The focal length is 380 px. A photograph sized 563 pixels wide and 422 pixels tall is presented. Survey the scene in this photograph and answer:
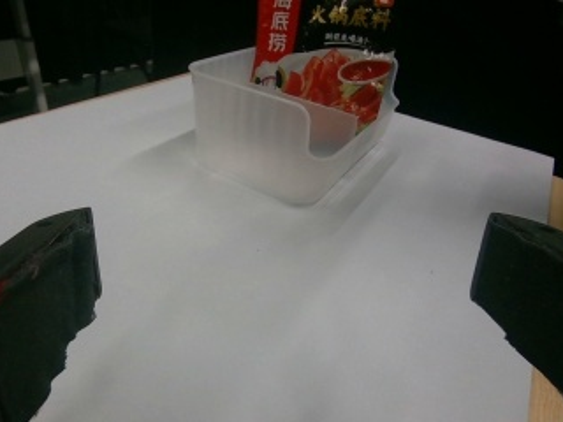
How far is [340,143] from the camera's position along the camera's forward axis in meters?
0.376

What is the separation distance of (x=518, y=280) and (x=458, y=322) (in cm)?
20.0

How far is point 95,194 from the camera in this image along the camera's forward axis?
309 mm

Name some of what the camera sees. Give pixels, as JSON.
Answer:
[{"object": "clear plastic bin", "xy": [278, 139]}]

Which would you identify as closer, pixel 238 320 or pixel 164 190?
pixel 238 320

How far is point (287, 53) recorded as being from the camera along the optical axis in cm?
39.5

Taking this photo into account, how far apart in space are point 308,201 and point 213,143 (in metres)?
0.100

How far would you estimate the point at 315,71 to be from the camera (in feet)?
1.290

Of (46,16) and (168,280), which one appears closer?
(168,280)

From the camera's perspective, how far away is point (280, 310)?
9.48 inches

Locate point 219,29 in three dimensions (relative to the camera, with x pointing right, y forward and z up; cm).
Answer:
(-22.4, 134.4, 64.9)

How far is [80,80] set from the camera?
2311 millimetres

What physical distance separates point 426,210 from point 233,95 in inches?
8.09

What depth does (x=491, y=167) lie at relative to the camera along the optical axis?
0.462 meters

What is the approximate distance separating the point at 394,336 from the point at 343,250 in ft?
0.258

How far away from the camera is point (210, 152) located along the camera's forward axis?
35.1cm

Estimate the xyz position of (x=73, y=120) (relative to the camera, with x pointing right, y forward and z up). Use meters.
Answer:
(-0.238, 0.417, 0.104)

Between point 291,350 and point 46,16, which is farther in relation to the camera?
point 46,16
